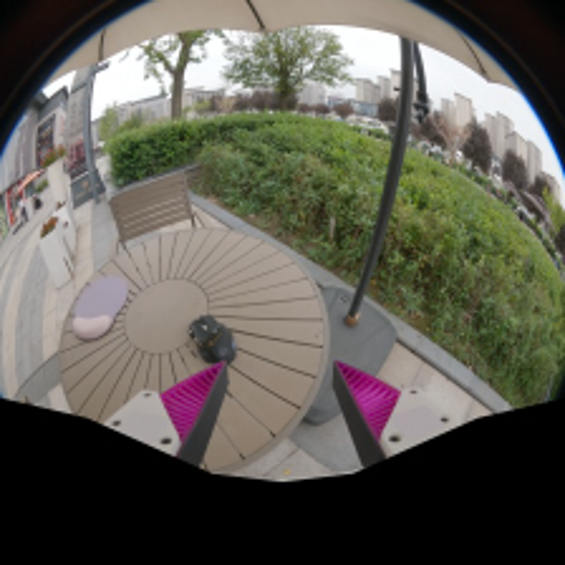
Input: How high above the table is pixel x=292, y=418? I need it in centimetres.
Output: 0.0 cm
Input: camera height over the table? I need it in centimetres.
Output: 42.5 cm
